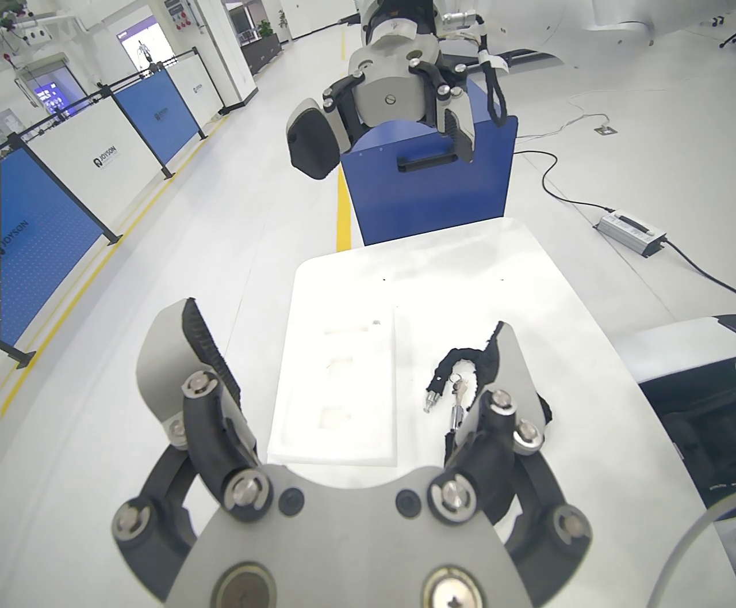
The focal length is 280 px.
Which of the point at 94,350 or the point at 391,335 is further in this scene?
the point at 94,350

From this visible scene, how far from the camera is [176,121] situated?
3.980m

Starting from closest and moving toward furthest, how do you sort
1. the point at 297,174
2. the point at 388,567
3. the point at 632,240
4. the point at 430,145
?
the point at 388,567 < the point at 430,145 < the point at 632,240 < the point at 297,174

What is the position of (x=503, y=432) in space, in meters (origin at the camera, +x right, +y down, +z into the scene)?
(0.042, 0.034, 0.075)

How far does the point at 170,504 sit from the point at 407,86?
271 mm

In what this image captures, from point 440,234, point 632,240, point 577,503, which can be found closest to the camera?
point 577,503

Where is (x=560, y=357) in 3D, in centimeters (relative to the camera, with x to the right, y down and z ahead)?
(34.7, 8.0, 44.5)

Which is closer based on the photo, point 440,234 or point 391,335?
point 391,335

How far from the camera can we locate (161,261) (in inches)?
89.30

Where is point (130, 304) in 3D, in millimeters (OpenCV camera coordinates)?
(-1644, -34, 1976)

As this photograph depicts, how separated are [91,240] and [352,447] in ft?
11.836

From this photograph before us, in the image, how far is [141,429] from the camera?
125.1 cm

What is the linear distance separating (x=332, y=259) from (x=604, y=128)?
8.385 feet

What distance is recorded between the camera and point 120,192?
3011 mm

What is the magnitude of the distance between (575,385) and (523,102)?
3193mm

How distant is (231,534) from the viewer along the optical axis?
53 millimetres

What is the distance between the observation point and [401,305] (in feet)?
1.969

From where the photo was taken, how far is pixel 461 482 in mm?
60

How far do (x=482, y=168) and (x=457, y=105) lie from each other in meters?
0.571

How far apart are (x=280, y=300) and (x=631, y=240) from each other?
1793 millimetres

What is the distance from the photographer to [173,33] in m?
4.141

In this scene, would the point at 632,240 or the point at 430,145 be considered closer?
the point at 430,145

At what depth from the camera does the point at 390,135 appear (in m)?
0.677
